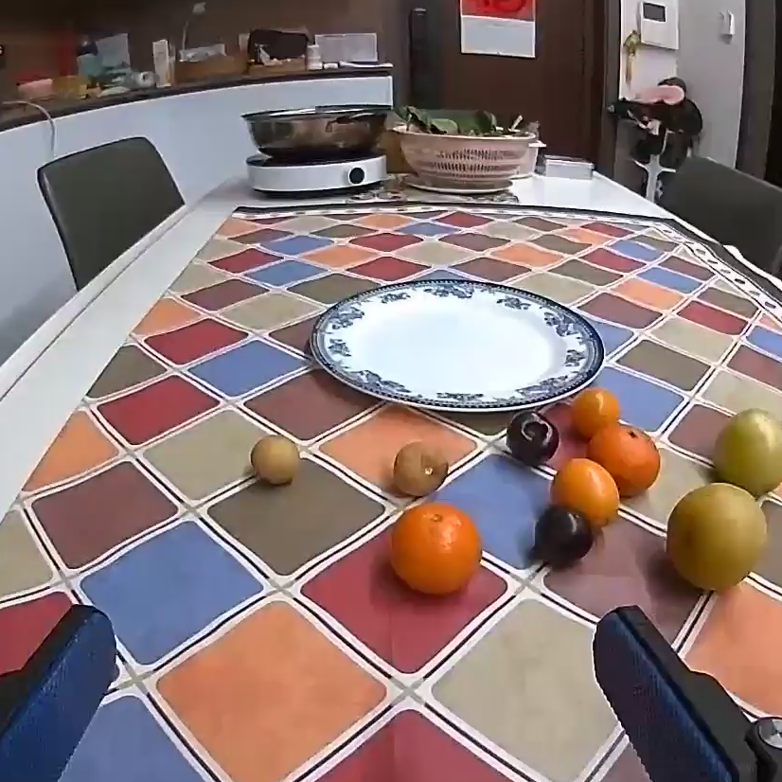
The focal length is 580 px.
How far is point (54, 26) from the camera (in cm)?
162.6
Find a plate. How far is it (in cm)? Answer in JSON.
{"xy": [447, 346], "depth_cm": 43.1}
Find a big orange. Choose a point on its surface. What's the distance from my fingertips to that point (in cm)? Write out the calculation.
Where the fingertips would meet: at (353, 597), depth ≈ 13.1 cm
Big orange: at (436, 543), depth ≈ 23.2 cm
Ahead = object depth - fingertip depth = 23.2 - 13.1 = 10.1 cm
Right of the fingertips ≈ 3.4 cm
Down from the fingertips ≈ 0.5 cm
Distance = sqrt(ahead^2 + right^2 + down^2) = sqrt(10.1^2 + 3.4^2 + 0.5^2) = 10.7 cm
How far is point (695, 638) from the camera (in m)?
0.21
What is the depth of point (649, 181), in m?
1.93
